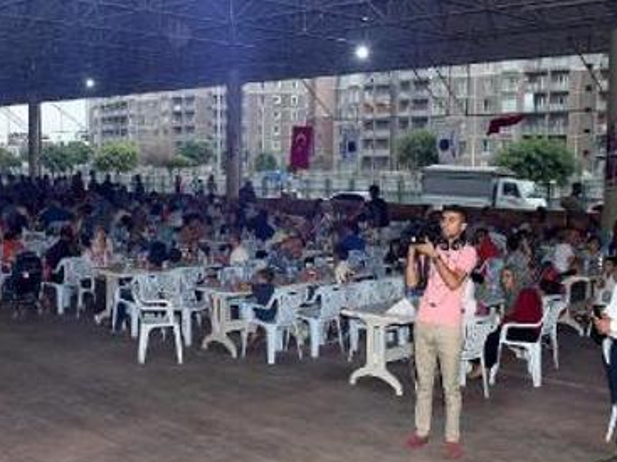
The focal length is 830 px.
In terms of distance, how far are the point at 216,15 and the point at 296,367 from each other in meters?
11.7

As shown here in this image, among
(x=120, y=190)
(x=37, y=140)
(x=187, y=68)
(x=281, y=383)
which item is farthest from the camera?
(x=37, y=140)

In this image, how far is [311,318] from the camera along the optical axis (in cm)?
886

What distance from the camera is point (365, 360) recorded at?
8.82 m

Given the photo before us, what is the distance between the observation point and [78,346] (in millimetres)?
9130

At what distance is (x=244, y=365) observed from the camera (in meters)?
8.58

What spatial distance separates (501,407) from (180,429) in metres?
2.77

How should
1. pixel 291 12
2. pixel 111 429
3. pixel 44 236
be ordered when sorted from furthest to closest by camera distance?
pixel 291 12, pixel 44 236, pixel 111 429

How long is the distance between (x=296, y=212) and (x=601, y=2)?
12121mm

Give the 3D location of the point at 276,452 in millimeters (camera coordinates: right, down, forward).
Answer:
(-235, 1564, 5953)

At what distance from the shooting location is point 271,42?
73.0ft

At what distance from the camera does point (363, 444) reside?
20.5ft

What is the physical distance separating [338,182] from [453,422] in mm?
33574

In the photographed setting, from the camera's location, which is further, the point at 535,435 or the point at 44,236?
the point at 44,236

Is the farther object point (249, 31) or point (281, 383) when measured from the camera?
point (249, 31)

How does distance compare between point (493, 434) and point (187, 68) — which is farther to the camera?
point (187, 68)

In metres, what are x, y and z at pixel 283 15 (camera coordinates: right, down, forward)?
(-0.57, -4.74, 18.32)

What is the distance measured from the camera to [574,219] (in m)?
20.2

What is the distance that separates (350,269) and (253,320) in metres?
1.96

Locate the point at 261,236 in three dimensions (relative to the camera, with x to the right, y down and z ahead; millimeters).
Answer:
(-824, 85, 14380)

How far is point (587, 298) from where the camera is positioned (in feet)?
39.8

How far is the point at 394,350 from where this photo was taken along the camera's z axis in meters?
8.13

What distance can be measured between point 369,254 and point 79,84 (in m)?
24.0
